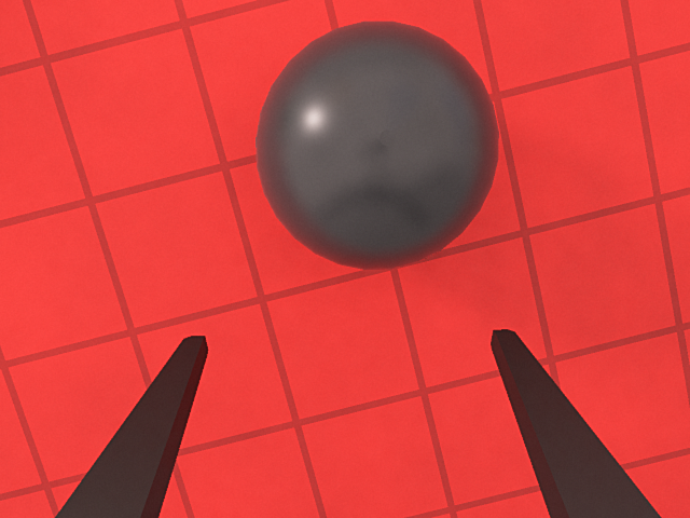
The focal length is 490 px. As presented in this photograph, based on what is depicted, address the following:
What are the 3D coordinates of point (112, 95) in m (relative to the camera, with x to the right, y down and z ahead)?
(-0.079, -0.056, 0.169)

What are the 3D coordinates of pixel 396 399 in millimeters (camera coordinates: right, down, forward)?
(19, 52, 184)

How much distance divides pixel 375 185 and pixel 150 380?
12.3 cm

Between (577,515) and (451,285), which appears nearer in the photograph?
(577,515)

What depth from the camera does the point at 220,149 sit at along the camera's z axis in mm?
171

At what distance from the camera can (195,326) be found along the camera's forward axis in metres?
0.179

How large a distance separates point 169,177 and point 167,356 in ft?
0.212

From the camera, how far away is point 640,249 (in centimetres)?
17.8

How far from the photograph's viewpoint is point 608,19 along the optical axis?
16.8 cm

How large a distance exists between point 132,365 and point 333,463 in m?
0.083

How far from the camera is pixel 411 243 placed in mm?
121

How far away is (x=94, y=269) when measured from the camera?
6.93 inches

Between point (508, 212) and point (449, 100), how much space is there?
3.03 inches

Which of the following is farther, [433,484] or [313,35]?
[433,484]

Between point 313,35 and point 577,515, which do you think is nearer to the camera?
point 577,515

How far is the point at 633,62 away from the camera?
0.558 feet

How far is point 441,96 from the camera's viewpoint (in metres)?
0.109

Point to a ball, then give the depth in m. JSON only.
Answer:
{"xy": [377, 145], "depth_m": 0.107}
